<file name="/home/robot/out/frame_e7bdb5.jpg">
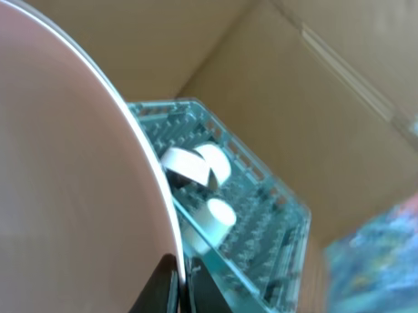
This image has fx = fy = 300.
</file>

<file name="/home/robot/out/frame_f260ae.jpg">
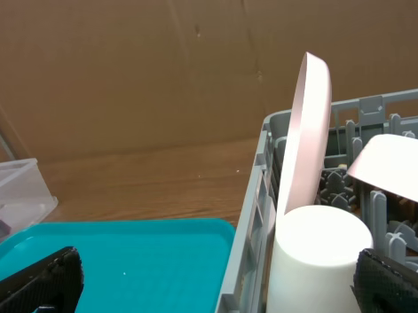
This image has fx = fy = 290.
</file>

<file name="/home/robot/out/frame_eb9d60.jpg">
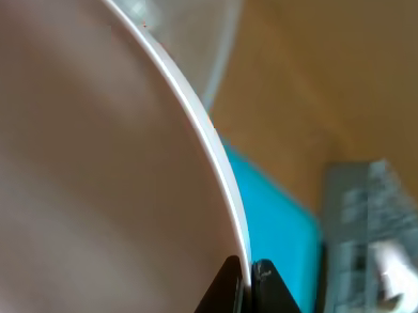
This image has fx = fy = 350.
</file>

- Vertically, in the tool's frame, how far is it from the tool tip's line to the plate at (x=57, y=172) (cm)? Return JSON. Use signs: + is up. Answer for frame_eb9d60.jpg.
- {"up_cm": 1.6}
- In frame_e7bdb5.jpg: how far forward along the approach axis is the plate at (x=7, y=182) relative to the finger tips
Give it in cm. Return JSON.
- {"answer_cm": 2.9}
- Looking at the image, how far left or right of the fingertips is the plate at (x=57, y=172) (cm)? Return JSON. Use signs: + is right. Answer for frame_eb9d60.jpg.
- {"right_cm": -6.2}
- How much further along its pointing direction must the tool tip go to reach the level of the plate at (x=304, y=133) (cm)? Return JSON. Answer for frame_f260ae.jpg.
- {"answer_cm": 12.8}
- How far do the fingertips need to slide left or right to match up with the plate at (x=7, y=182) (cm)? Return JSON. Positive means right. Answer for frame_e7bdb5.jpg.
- {"right_cm": -6.7}
